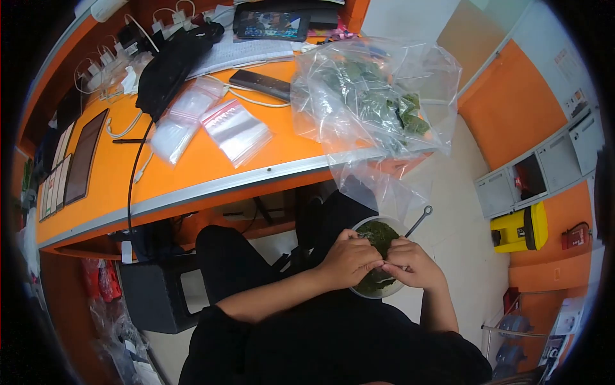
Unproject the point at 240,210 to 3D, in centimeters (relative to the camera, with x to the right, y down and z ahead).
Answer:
(-27.5, 6.1, 72.6)

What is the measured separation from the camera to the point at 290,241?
122.1 cm

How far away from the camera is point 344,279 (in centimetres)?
29.5

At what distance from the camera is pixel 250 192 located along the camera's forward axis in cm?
30.7

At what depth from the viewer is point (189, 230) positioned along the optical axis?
858 mm

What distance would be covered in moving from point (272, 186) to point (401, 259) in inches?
9.47

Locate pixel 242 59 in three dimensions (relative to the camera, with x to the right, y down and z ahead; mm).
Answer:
(-145, -280, 317)

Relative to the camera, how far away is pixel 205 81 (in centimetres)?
29.0

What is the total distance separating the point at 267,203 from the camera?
73.9 cm

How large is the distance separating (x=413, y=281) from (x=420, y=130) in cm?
24.7

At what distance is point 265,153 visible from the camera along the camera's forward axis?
276 millimetres

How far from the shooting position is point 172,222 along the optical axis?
83.9cm

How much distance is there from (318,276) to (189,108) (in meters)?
0.358

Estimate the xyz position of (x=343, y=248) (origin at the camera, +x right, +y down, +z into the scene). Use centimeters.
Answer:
(5.2, 8.9, 31.6)

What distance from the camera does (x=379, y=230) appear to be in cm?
43.1
